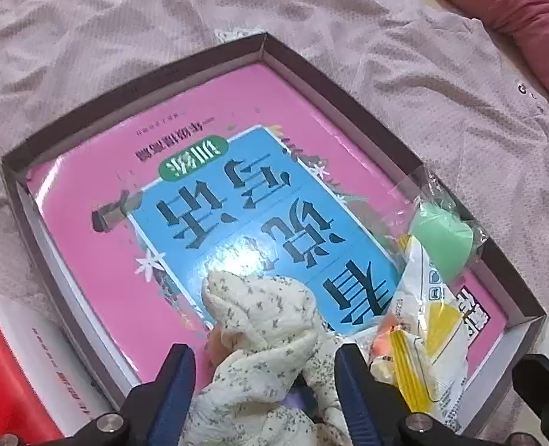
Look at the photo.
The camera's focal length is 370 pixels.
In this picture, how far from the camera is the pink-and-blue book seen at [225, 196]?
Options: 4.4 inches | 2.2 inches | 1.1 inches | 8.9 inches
8.9 inches
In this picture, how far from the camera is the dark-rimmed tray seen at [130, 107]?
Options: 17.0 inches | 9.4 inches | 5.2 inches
9.4 inches
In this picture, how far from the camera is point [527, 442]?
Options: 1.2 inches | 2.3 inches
2.3 inches
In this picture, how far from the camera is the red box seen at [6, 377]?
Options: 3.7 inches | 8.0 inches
3.7 inches
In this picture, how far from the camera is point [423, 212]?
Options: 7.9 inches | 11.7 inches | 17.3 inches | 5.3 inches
7.9 inches
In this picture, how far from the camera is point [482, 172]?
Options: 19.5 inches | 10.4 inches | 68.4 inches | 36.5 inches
10.4 inches
